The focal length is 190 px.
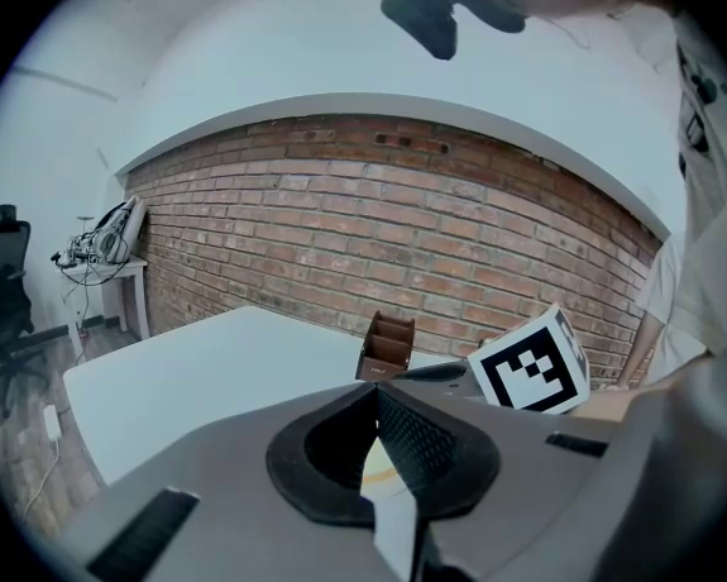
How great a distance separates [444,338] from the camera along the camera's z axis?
0.544m

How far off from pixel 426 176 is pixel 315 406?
59.8cm

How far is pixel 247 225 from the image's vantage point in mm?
636

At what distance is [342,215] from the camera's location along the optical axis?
0.561m

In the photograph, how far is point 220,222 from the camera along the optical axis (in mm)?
662

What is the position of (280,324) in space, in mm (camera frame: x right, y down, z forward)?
(-266, 105, 580)

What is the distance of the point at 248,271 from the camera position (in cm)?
66.0

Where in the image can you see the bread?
(374, 462)

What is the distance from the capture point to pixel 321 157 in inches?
21.36

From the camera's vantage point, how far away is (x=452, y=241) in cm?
50.1

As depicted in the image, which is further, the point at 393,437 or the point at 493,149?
the point at 493,149

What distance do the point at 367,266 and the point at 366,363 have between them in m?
0.291

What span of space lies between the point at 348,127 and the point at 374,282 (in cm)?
51.2

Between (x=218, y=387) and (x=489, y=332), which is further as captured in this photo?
(x=489, y=332)

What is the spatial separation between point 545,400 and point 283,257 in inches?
27.09

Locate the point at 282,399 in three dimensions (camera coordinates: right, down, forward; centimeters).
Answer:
(-14.4, 18.7, 29.5)

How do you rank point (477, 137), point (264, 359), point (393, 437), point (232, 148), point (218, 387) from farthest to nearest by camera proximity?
point (232, 148), point (477, 137), point (264, 359), point (218, 387), point (393, 437)

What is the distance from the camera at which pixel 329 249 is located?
0.584 m
